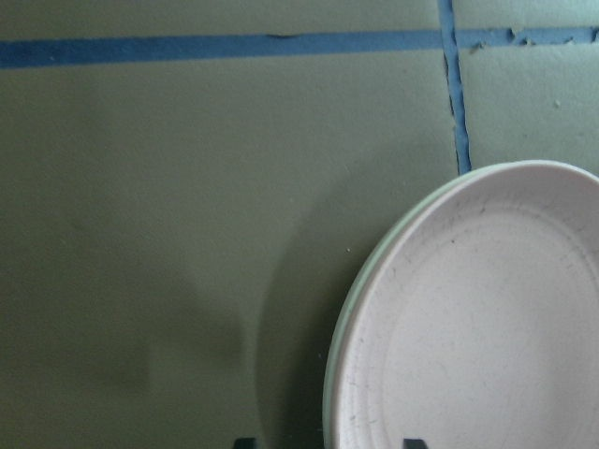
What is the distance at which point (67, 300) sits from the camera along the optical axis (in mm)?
172

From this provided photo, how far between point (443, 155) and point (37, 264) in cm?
20.0

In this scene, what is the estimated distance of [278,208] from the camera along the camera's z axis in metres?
0.203

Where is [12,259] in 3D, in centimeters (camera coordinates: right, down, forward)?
(-10.9, 1.2, 16.4)

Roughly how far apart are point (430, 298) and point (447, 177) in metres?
0.068

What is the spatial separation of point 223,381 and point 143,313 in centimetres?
4.7

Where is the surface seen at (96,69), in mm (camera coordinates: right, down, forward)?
(-81, -63, 173)

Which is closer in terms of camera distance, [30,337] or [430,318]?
[30,337]

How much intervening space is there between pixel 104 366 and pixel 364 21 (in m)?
0.198

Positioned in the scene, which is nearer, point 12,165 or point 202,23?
point 12,165

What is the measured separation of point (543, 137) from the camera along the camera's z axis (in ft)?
0.874

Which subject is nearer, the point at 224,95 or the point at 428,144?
the point at 224,95

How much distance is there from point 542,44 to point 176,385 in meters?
0.280

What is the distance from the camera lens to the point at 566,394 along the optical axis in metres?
0.257

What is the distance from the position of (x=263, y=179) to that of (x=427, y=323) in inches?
4.29

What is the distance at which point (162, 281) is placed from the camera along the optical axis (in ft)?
0.606

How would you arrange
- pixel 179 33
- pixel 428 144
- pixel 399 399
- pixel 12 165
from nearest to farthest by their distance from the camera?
pixel 12 165 → pixel 179 33 → pixel 399 399 → pixel 428 144

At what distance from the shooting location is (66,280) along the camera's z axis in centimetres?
17.1

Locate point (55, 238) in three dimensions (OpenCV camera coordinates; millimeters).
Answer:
(-95, 4, 169)

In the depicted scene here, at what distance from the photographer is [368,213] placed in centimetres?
22.1

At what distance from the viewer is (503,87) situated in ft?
0.829

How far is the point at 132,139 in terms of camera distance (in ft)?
0.586

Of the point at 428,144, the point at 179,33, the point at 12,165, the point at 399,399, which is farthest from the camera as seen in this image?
the point at 428,144
